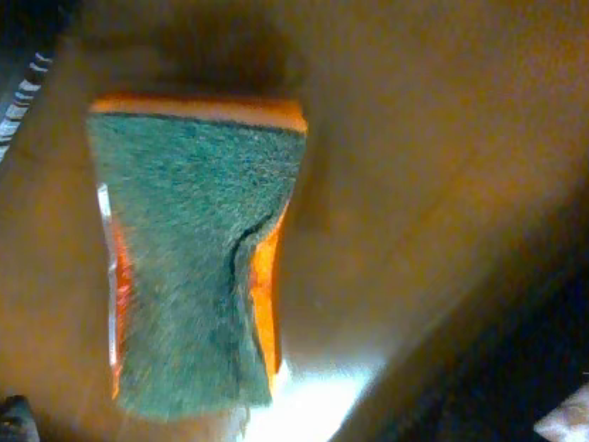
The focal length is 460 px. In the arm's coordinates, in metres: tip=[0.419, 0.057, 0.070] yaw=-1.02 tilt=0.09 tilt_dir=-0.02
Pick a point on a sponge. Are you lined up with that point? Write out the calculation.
Sponge: pixel (197, 269)
Where the gripper would land: (230, 306)
Offset right in the picture ~ -0.010 m
Offset up in the picture ~ 0.013 m
Picture right, in the arm's axes = (cos(yaw), sin(yaw)) = (cos(-1.02), sin(-1.02)) = (0.523, -0.852)
Picture up, in the arm's axes = (-sin(yaw), cos(yaw)) = (0.852, 0.523)
Move = offset right * picture right + offset up * picture up = -0.010 * (0.523, -0.852) + 0.013 * (0.852, 0.523) = (0.006, 0.015) m
New position = tip + move = (0.419, 0.057) + (0.006, 0.015) = (0.425, 0.072) m
Length of the move = sqrt(0.006**2 + 0.015**2) = 0.016 m
Lined up (within 0.02 m)? 0.016 < 0.02, so yes
